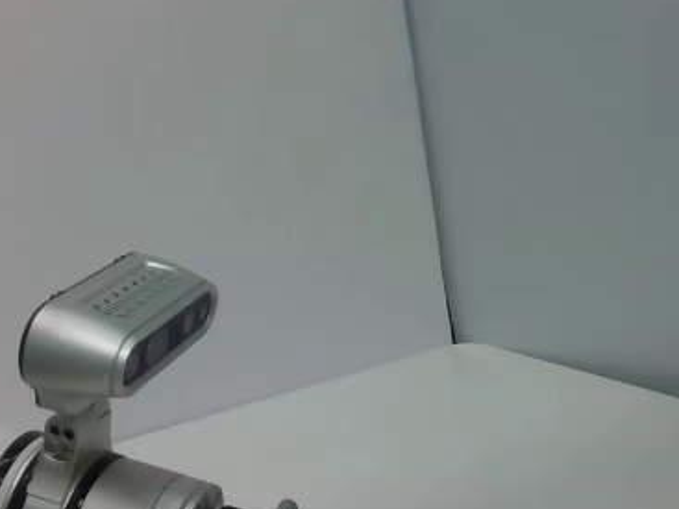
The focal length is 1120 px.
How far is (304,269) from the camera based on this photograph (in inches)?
37.36

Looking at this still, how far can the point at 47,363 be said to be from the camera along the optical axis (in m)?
0.417

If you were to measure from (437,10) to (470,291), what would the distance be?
0.811 feet

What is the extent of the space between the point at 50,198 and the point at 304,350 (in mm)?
245

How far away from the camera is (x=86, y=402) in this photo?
42.8 centimetres

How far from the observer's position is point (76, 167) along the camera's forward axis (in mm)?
861

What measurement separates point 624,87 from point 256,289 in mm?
346

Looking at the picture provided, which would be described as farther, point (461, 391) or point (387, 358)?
point (387, 358)

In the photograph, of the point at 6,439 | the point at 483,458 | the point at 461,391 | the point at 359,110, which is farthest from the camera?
the point at 359,110

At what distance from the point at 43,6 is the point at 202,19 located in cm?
12.1

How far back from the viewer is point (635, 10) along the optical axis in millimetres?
735

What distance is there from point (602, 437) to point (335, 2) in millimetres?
431

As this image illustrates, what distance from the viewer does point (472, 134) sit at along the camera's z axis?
0.929 metres

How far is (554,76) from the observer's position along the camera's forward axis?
823 millimetres

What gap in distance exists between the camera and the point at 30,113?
2.766 feet

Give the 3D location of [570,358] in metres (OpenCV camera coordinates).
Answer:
(0.184, 0.083, 0.886)

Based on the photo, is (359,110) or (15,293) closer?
(15,293)

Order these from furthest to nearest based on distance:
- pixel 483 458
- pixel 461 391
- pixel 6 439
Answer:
1. pixel 461 391
2. pixel 483 458
3. pixel 6 439

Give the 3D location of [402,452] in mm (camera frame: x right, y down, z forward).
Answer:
(42, 133, 755)

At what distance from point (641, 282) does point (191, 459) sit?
345 mm

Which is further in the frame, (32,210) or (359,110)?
(359,110)

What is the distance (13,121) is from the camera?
33.02 inches

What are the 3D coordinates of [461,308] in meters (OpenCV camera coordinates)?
(0.110, 0.049, 1.008)
